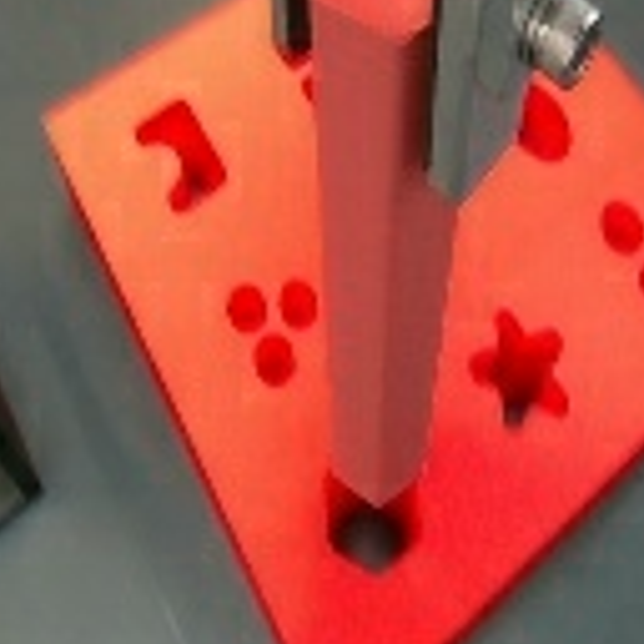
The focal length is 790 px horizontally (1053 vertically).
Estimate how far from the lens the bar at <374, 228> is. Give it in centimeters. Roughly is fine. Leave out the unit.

16

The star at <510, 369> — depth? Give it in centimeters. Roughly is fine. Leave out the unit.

32

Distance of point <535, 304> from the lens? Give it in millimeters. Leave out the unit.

305

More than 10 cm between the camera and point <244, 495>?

Yes

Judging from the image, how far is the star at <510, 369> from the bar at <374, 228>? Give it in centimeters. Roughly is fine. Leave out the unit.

18

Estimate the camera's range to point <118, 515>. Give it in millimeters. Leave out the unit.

328

